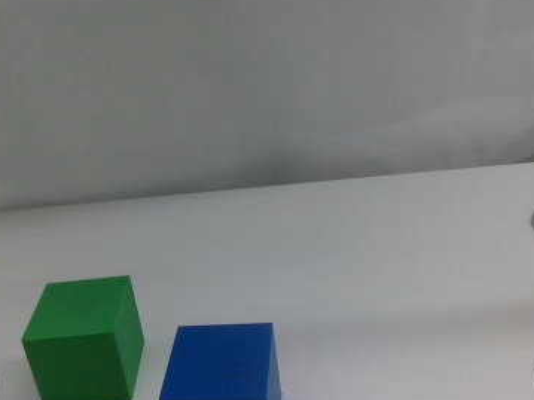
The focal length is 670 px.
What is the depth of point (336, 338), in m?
0.406
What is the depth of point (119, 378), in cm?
36.9
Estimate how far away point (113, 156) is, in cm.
58.9
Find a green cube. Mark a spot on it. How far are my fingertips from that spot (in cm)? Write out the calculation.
Where the fingertips would meet: pixel (283, 340), depth ~ 11.9 cm
Green cube: pixel (82, 339), depth ~ 35.6 cm
Ahead = object depth - fingertip depth = 35.6 - 11.9 = 23.7 cm
Right of the fingertips ~ -9.3 cm
Down from the fingertips ~ 6.3 cm
Straight-line distance = sqrt(ahead**2 + right**2 + down**2) = sqrt(23.7**2 + (-9.3)**2 + 6.3**2) = 26.2 cm
